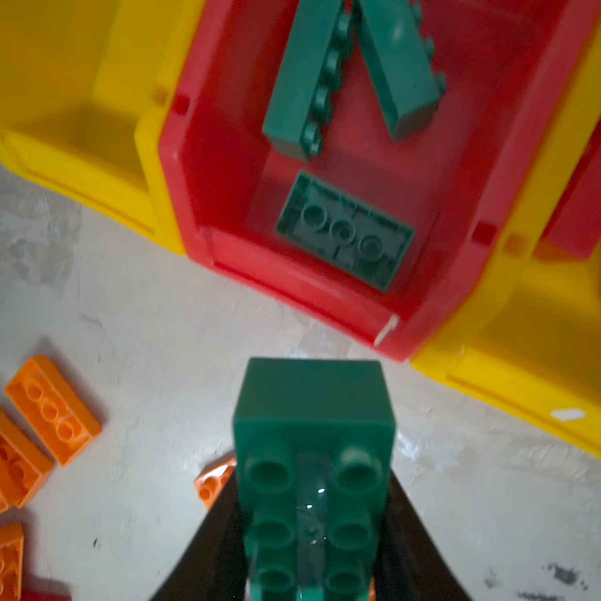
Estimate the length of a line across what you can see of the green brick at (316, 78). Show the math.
Actual size ≈ 3.1 cm
Opposite edges: (280, 67), (341, 86)
Size in the image = √((341 − 280)² + (86 − 67)²) = 64 px
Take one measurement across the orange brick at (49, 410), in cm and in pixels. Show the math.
Actual size ≈ 3.7 cm
Opposite edges: (31, 425), (73, 392)
Size in the image = √((73 − 31)² + (425 − 392)²) = 53 px
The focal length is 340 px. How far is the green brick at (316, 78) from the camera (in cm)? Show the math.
Distance = focal length × actual size ÷ size in the image = 340 × 3.1 ÷ 64 = 16.5 cm
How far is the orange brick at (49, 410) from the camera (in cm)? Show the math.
Distance = focal length × actual size ÷ size in the image = 340 × 3.7 ÷ 53 = 23.7 cm
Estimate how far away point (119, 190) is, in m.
0.168
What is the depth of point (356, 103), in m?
0.182
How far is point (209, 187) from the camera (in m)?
0.148
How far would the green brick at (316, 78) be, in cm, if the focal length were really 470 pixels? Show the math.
Distance = focal length × actual size ÷ size in the image = 470 × 3.1 ÷ 64 = 22.8 cm
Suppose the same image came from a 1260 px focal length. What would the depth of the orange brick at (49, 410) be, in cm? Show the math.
Distance = focal length × actual size ÷ size in the image = 1260 × 3.7 ÷ 53 = 88.0 cm
